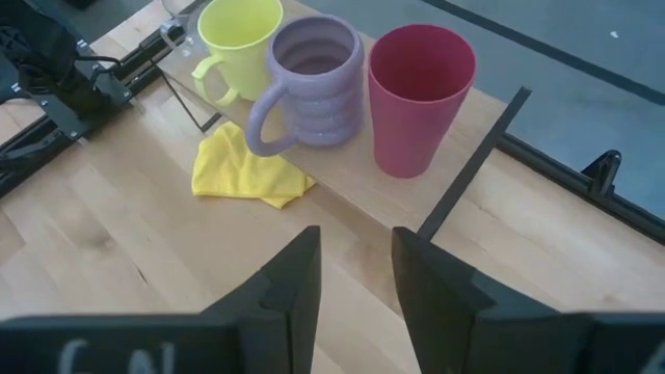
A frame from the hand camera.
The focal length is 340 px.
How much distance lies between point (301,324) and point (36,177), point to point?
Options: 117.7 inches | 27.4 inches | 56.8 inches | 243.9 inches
27.4 inches

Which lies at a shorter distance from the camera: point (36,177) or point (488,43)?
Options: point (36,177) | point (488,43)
point (36,177)

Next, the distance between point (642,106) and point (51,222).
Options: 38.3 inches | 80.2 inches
80.2 inches

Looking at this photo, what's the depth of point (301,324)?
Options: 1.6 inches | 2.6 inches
2.6 inches

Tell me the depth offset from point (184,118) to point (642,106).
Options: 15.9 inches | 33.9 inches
33.9 inches

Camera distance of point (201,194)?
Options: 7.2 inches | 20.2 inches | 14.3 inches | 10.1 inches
20.2 inches

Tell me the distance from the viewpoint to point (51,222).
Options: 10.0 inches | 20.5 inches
20.5 inches

